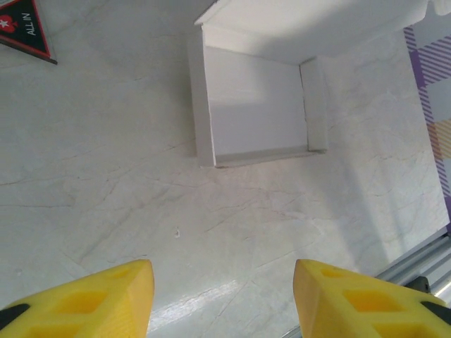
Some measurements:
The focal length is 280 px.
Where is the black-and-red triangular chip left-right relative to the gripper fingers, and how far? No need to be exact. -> 17 cm left
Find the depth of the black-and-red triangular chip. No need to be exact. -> 24 cm
